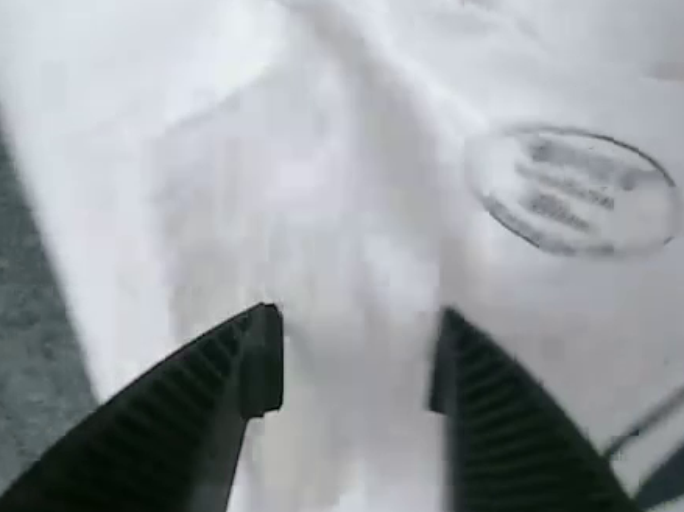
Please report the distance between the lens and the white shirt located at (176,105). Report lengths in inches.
Its depth is about 5 in.
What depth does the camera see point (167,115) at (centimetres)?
12 cm.
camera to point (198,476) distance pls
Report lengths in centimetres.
Roughly 9 cm from the viewpoint.
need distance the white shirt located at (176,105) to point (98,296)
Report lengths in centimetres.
Around 4 cm.
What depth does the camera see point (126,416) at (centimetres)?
The depth is 10 cm.
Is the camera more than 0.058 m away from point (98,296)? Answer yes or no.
Yes
